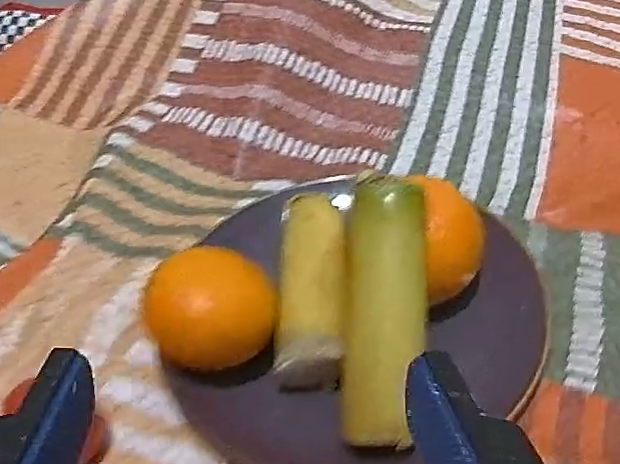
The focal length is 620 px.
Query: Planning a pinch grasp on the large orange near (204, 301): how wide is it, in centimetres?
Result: Approximately 6.0 cm
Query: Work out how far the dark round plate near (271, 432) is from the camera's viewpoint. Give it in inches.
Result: Approximately 10.2 in
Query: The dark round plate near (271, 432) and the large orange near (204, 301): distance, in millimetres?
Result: Approximately 65 mm
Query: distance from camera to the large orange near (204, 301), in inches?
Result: Approximately 10.6 in
